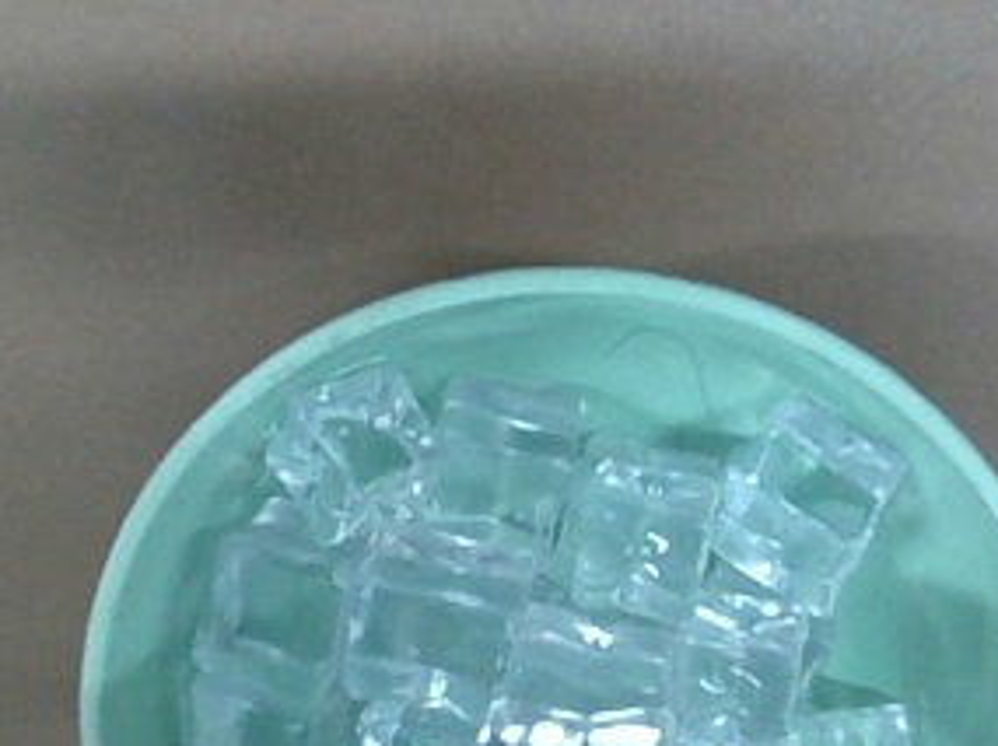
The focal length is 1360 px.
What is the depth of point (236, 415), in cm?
17.4
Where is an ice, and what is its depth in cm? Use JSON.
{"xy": [351, 439], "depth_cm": 19.9}
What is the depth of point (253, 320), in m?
0.22
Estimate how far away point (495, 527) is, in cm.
20.6
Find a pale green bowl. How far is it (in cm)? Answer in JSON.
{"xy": [950, 618], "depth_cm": 20.6}
